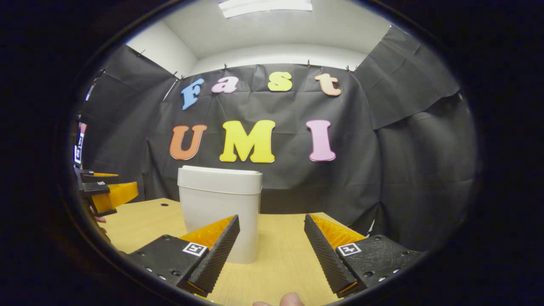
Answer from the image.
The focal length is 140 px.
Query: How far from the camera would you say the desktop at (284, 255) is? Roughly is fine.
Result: The depth is 33 cm.
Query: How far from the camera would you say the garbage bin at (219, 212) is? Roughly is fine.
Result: The depth is 25 cm.
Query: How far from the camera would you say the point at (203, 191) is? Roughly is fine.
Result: The depth is 25 cm.
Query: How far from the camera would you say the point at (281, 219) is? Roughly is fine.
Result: The depth is 63 cm.
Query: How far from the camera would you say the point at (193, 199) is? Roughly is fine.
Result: The depth is 24 cm.
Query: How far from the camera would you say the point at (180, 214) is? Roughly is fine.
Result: The depth is 54 cm.
